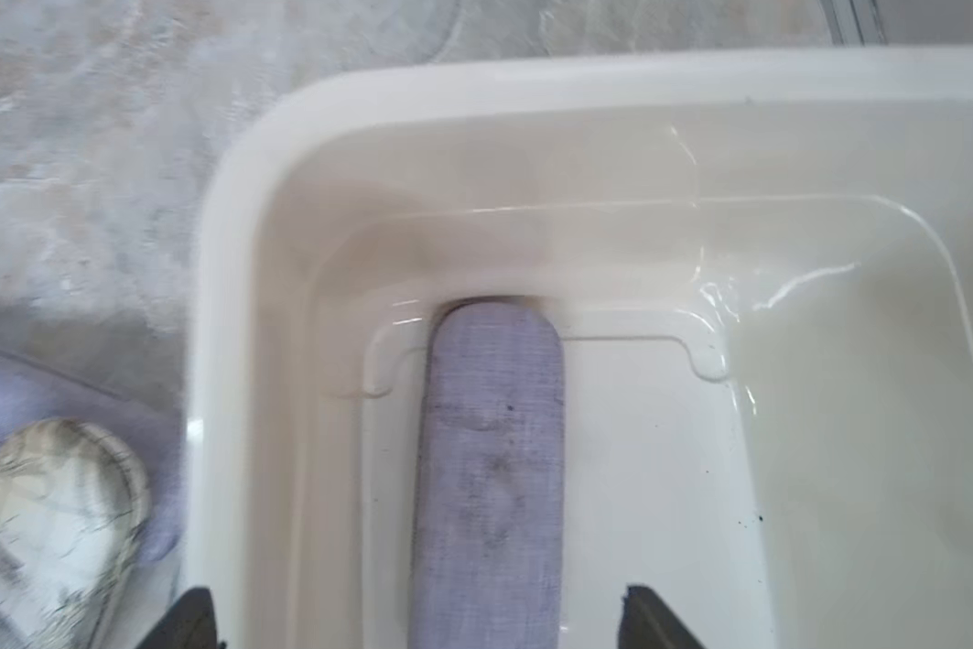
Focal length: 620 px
In this image, how far are the gripper's fingertips from the lavender case at pixel x=490, y=510 in inches?
I'd put it at 6.6 inches.
Is the storage box at pixel x=699, y=71 on the gripper's right or left side?
The answer is right.
What vertical offset, in the gripper frame, lies between the storage box at pixel x=699, y=71 and the gripper's approach axis in inches?
Target offset 2.4 inches up.
Give me the depth of the storage box at pixel x=699, y=71. Measure in inches.
About 5.8 inches.
